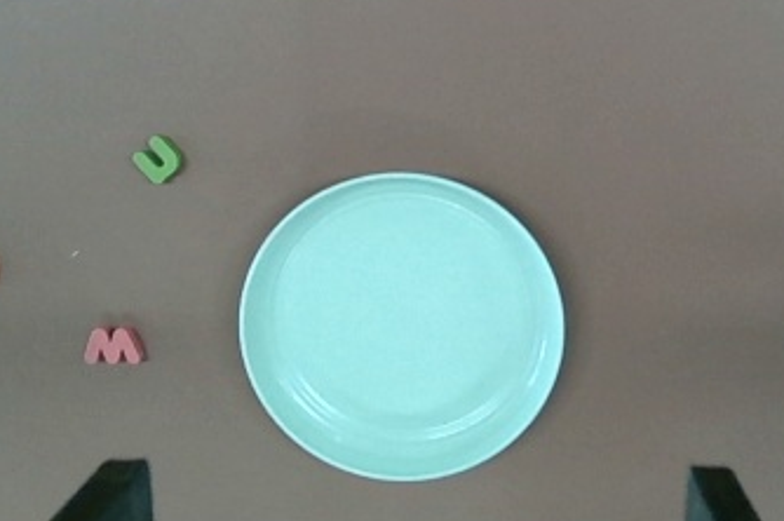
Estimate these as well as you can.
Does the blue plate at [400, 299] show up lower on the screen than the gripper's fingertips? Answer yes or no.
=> no
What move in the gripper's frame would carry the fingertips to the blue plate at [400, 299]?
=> left 1.6 inches, down 3.0 inches, forward 15.8 inches
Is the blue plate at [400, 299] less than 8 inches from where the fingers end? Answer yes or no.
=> no
